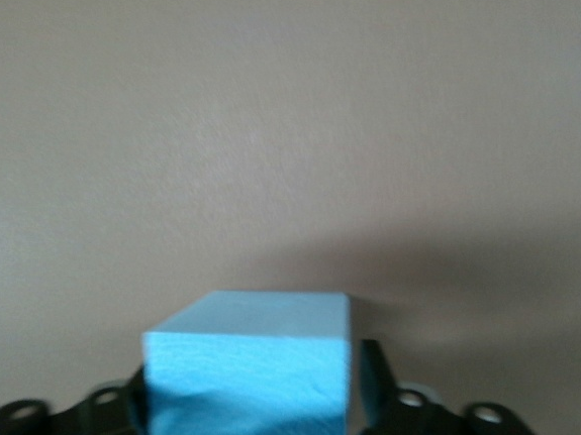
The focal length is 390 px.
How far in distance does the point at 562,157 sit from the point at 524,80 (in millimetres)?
36

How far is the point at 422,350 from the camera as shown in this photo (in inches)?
6.52

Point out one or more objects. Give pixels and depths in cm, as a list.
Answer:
- blue block (247, 372): 11.3 cm

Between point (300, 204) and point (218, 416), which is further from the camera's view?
point (300, 204)

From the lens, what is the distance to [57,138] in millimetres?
184

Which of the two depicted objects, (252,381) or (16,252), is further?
(16,252)

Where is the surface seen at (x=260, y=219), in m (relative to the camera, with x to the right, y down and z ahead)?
(-0.013, 0.001, 0.171)

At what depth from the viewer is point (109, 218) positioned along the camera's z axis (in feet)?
0.594

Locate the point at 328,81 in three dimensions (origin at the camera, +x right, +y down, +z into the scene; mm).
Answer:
(17, -60, 170)

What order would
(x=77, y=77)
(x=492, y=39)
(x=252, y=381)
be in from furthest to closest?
1. (x=77, y=77)
2. (x=492, y=39)
3. (x=252, y=381)

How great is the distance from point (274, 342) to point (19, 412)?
0.226ft

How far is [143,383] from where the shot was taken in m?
0.123

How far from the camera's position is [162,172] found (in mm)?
177

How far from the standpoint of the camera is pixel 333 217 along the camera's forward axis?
0.170m

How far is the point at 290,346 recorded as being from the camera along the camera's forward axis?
0.365 ft

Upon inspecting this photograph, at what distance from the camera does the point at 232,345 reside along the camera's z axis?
0.372 ft

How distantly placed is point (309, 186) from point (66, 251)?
11.8cm

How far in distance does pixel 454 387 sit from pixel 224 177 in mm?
133
